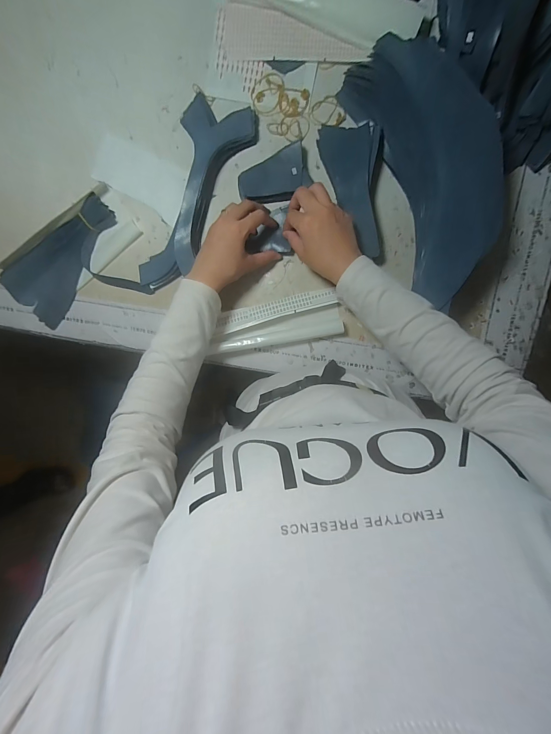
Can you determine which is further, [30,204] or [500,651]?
[30,204]

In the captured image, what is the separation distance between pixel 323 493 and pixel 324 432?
0.050 meters

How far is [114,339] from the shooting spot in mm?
488

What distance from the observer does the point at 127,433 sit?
13.14 inches

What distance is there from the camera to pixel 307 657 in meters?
0.123

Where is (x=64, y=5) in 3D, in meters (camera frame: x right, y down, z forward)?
(-0.294, -0.503, 0.437)

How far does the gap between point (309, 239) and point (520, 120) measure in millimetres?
313

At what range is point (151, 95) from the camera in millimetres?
447

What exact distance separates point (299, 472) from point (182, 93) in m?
0.538

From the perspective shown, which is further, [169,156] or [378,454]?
[169,156]

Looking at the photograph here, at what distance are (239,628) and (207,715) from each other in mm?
27

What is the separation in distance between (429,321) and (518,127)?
30.1 cm

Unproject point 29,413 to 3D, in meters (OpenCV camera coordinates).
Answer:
(-1.419, 0.268, 1.814)

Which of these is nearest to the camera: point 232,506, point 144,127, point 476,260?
point 232,506

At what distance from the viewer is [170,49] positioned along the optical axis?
1.435 feet

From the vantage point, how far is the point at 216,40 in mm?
429

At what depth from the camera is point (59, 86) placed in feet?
1.467

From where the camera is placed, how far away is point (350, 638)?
0.125 metres

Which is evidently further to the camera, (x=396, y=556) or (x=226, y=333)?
(x=226, y=333)

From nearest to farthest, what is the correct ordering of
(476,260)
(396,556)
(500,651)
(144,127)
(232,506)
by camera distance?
(500,651) → (396,556) → (232,506) → (476,260) → (144,127)

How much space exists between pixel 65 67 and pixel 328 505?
658mm

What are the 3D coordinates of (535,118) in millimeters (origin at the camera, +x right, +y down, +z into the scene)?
(320, -306, 386)

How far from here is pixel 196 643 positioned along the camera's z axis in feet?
0.440
